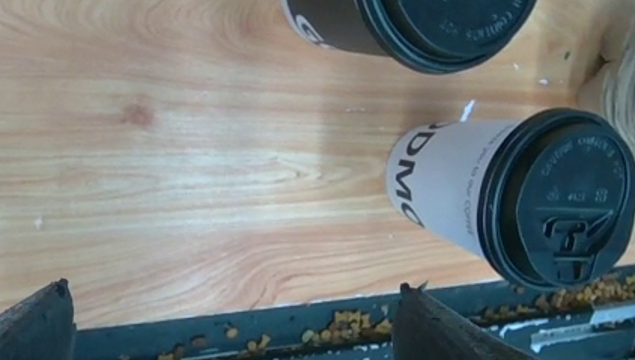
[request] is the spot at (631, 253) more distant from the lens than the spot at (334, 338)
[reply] Yes.
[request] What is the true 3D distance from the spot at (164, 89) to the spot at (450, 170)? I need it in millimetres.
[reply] 156 mm.
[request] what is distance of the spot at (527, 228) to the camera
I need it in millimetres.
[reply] 310 mm.
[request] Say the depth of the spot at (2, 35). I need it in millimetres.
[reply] 300 mm.
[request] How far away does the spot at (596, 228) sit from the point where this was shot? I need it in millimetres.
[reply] 335 mm.
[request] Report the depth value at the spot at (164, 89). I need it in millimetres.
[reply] 342 mm.
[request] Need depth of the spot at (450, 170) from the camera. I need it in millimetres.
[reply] 349 mm.
